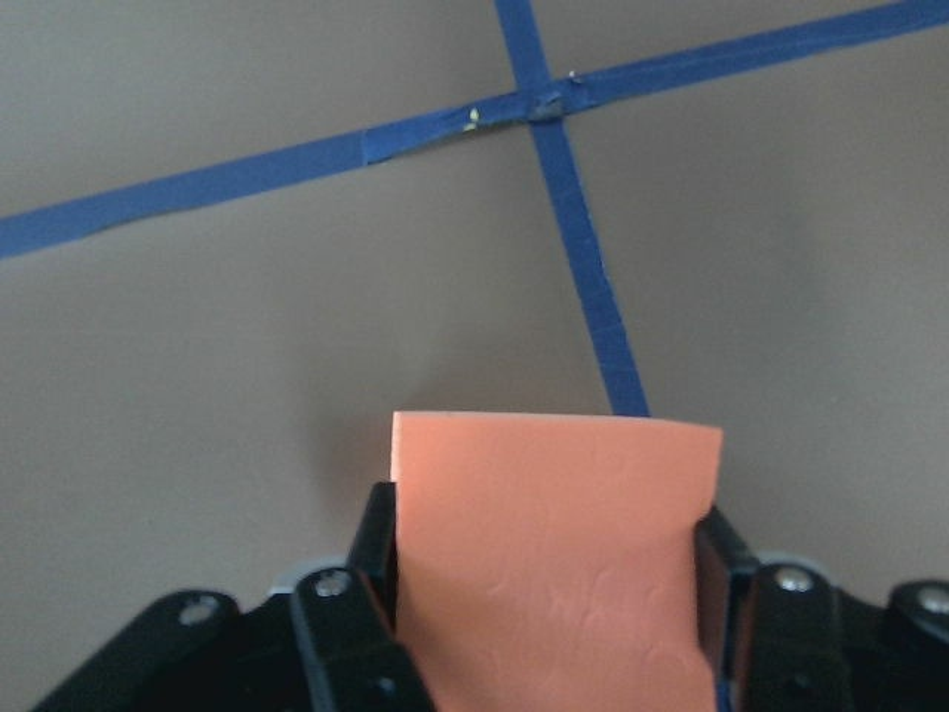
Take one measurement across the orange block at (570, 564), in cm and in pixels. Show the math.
True size ≈ 5.7 cm
Opposite edges: (398, 561), (693, 567)
Size in the image = sqrt((693 - 398)^2 + (567 - 561)^2) = 295 px
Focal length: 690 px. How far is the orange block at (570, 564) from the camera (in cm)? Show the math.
Depth = focal length * true size / size in the image = 690 * 5.7 / 295 = 13.3 cm
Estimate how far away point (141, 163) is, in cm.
17.7
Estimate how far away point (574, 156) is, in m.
0.193
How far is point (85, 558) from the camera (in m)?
0.170
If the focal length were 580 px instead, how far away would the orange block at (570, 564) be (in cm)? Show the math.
Depth = focal length * true size / size in the image = 580 * 5.7 / 295 = 11.2 cm
